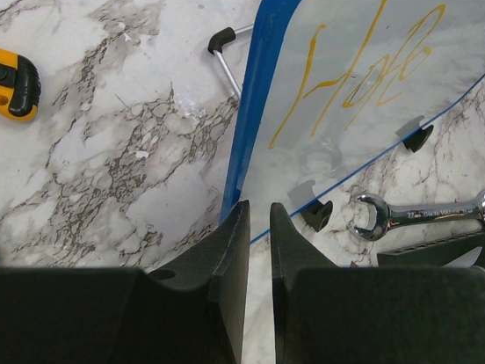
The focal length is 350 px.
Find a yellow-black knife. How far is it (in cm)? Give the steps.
Location: (14, 83)
Edges: (16, 54), (16, 120)
Apparent span = 120 - 54 = 66 px
Real span: about 3.9 cm
Depth = focal length * real span / apparent span = 350 * 3.9 / 66 = 20.7 cm
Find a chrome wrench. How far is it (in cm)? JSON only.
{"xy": [431, 212], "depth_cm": 34.0}
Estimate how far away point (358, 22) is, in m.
0.089
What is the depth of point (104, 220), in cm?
22.1
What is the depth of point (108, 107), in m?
0.233
